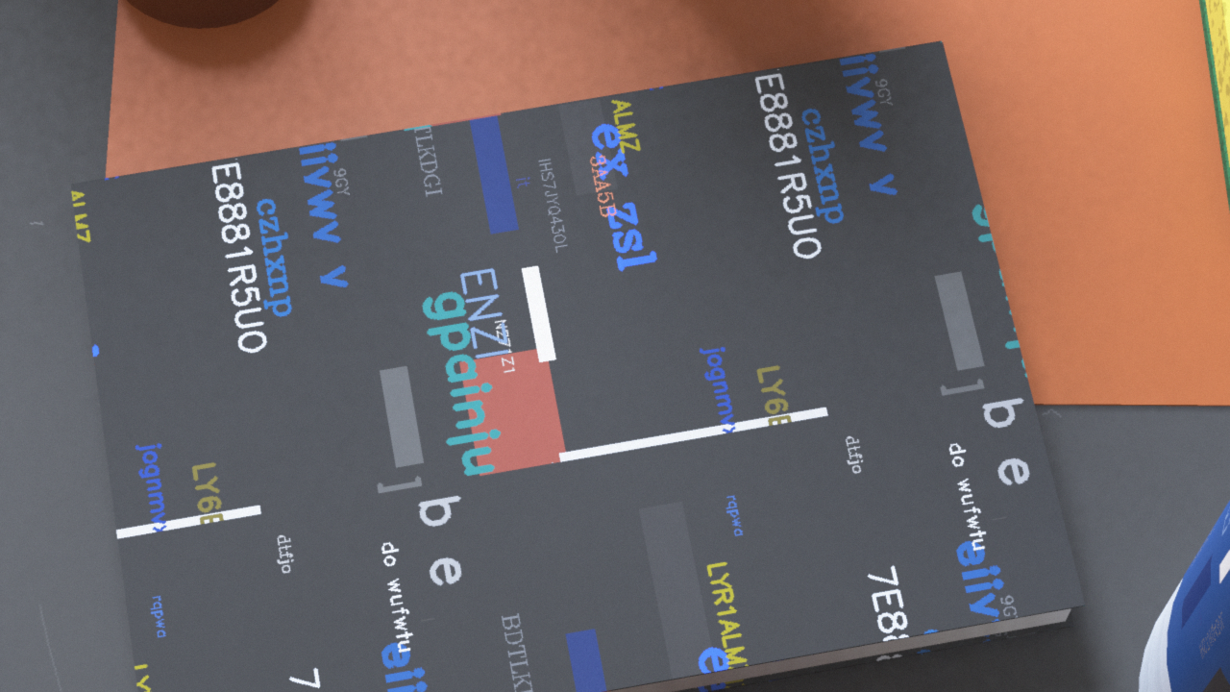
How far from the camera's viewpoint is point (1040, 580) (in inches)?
29.39

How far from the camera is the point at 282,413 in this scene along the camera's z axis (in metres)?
0.761

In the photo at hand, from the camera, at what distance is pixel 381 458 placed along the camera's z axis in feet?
2.483

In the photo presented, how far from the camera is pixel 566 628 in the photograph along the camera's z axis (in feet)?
2.432

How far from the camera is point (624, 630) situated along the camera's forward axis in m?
0.741

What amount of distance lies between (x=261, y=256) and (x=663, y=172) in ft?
0.346

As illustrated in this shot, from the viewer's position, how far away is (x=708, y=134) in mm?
790

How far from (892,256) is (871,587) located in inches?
3.50

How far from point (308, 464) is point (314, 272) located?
5.2 cm

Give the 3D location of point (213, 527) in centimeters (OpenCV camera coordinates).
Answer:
(-9.9, 4.5, 75.0)

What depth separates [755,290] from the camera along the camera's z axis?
774 millimetres

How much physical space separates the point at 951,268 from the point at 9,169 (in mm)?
250

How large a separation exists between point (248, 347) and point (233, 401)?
0.049ft

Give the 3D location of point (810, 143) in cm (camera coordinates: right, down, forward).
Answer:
(5.1, -5.3, 79.0)

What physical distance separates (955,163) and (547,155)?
0.347 ft

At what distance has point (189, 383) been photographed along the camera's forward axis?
0.764 meters

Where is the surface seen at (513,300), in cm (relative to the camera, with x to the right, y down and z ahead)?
(-2.6, -1.2, 77.3)

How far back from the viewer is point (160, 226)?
2.558 ft
